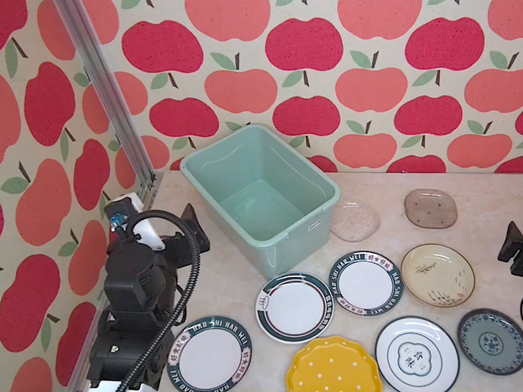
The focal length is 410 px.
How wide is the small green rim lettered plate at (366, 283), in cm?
17.8
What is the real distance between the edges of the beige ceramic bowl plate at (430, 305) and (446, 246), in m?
0.157
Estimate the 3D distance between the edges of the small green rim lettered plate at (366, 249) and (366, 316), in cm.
17.5
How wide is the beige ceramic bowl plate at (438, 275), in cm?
17.7
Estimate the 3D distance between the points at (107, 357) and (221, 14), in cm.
75.7
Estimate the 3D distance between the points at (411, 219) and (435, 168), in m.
0.226
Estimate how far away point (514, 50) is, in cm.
98.6
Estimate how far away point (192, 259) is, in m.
0.631
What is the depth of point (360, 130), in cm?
116.1
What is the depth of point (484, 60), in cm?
100.0
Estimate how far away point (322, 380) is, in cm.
83.6
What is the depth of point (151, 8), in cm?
90.1
